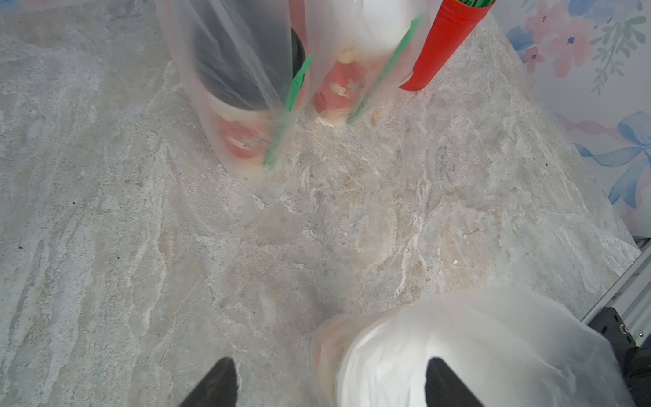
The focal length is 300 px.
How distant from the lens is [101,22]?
1.286ft

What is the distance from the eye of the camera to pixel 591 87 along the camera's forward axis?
547 millimetres

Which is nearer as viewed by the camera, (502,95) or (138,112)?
(138,112)

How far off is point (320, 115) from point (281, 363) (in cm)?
30.1

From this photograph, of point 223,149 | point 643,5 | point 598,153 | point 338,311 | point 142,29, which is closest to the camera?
point 223,149

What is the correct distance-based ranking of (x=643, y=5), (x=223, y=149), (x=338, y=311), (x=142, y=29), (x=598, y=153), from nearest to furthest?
(x=223, y=149) → (x=338, y=311) → (x=142, y=29) → (x=643, y=5) → (x=598, y=153)

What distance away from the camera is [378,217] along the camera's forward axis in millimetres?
419

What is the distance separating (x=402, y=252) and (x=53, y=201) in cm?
41.5

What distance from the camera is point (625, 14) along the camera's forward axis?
0.472m

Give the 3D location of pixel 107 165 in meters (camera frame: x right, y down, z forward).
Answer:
(-0.251, -0.041, 0.351)

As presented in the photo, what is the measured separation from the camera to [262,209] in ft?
1.253

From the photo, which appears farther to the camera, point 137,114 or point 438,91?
point 438,91

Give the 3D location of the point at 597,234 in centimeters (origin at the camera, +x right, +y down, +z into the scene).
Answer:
(49.1, 5.2, 51.3)

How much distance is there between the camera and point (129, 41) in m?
0.395

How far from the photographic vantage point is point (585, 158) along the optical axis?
0.602 meters

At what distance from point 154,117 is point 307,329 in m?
0.311

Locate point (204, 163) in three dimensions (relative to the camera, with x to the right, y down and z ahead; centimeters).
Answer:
(-15.2, -4.8, 37.8)

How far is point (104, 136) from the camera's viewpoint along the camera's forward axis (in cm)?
35.8

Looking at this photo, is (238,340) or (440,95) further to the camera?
(440,95)

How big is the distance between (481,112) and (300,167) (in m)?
0.350

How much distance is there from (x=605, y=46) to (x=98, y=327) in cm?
85.0

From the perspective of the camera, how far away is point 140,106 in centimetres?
37.7

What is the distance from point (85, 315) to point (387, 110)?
1.487 ft
